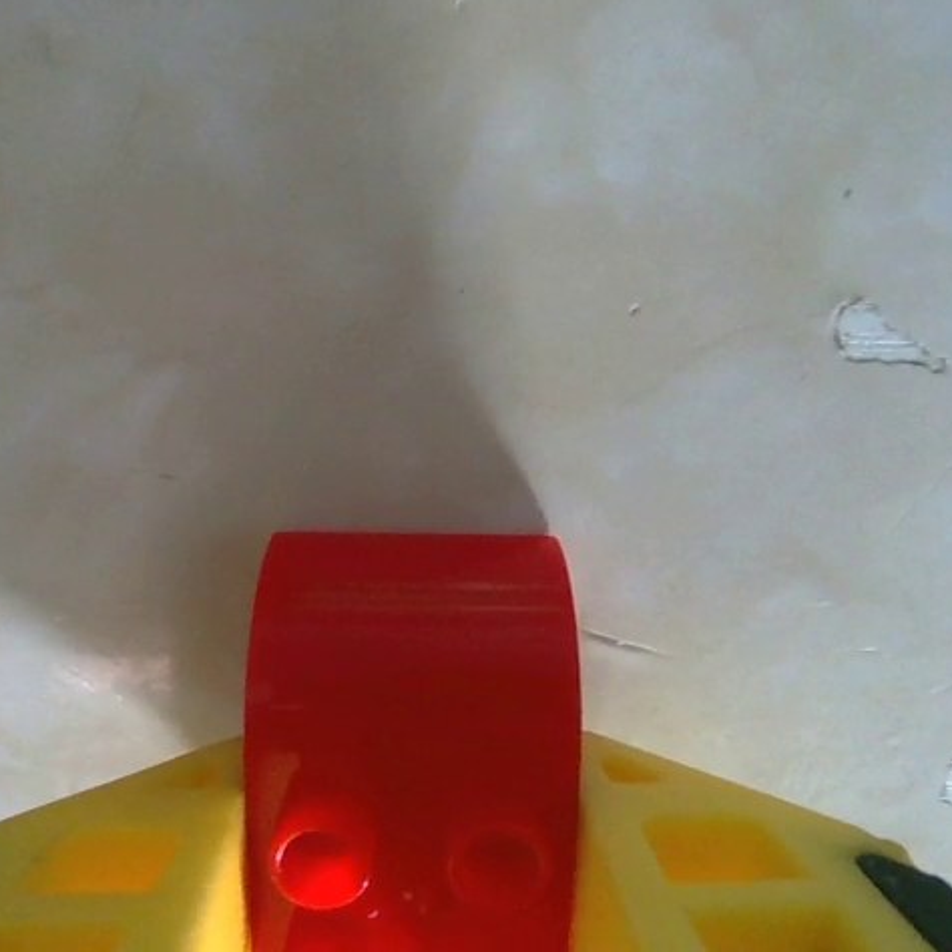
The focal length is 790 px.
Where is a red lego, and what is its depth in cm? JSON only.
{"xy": [414, 711], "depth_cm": 7.2}
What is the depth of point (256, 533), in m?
0.089
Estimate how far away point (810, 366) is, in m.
0.082
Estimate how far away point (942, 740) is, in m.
0.090
